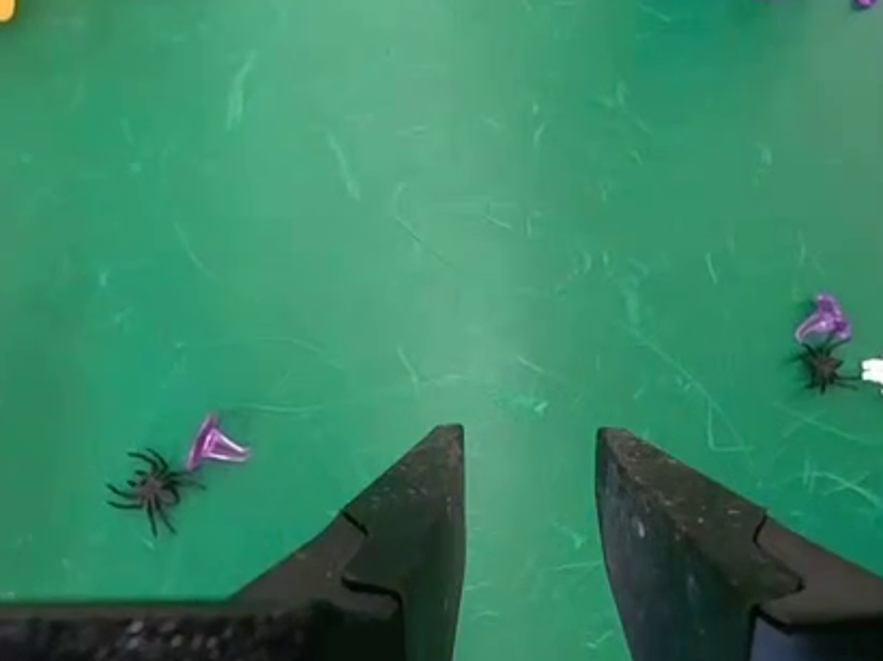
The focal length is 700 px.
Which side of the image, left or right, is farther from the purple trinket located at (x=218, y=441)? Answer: right
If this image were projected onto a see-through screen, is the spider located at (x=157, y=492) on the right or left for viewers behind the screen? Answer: right
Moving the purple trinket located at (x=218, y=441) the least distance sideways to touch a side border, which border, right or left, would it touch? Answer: left
